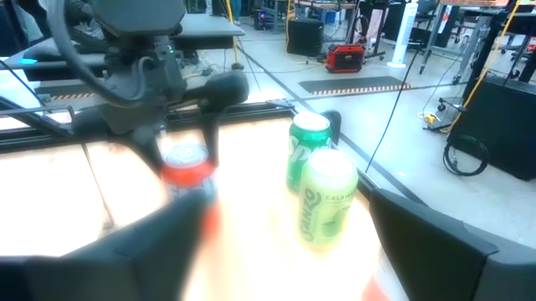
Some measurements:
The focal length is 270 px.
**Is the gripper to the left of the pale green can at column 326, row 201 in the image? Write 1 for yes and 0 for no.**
1

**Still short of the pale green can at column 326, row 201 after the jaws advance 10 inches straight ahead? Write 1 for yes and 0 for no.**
0

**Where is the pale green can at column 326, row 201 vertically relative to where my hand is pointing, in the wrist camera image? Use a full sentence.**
In the gripper frame, the vertical correction needed to align with the pale green can at column 326, row 201 is 4.1 inches down.

